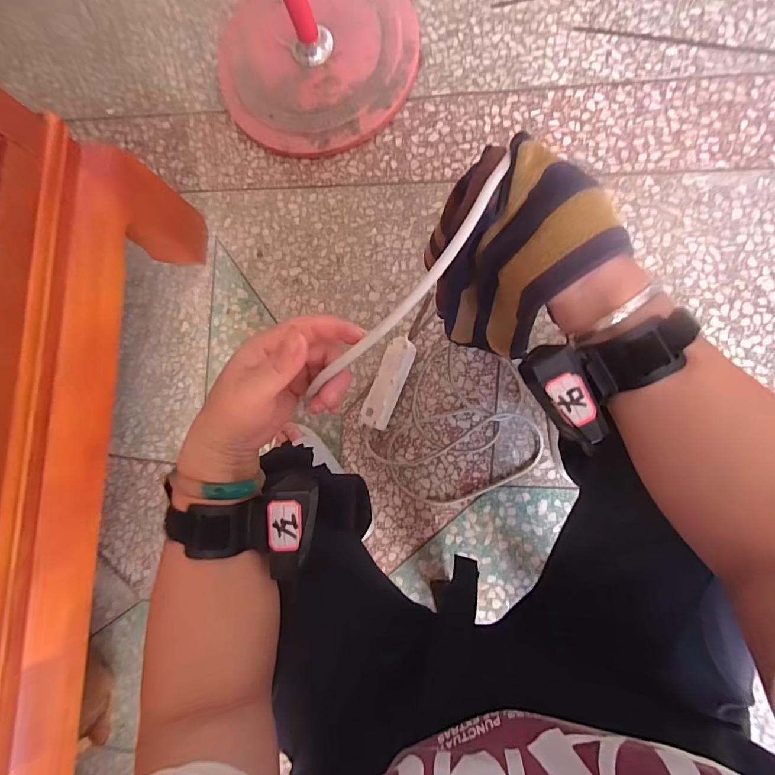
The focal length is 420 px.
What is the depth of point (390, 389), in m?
0.739
